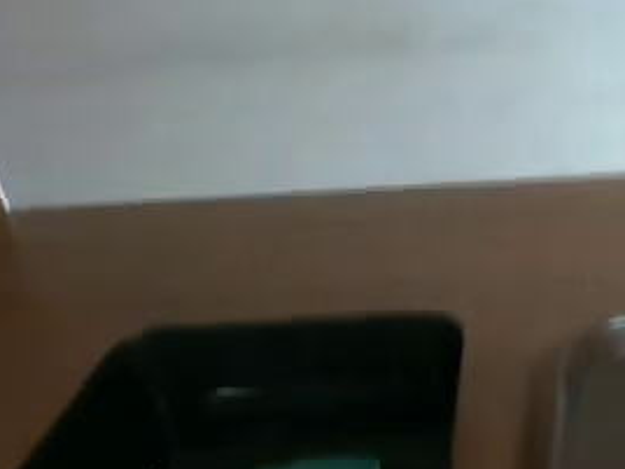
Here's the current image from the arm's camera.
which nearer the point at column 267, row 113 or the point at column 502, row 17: point at column 502, row 17
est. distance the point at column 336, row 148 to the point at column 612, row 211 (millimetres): 238
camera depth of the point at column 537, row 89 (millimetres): 576
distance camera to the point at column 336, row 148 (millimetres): 651
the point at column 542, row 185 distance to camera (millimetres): 591
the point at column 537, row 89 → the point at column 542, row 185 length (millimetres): 75
